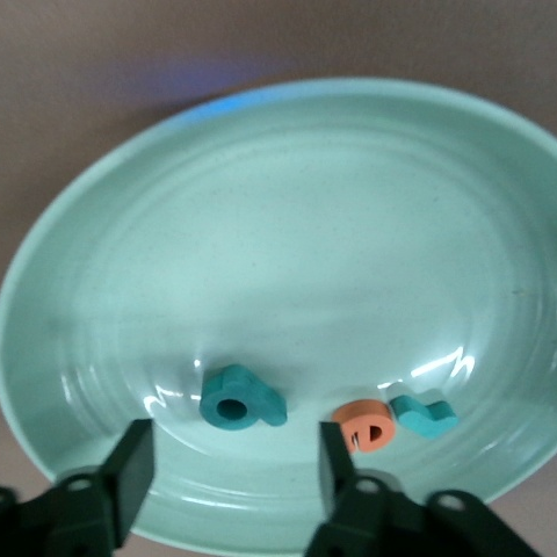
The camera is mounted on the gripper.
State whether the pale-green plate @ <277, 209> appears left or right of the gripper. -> Right
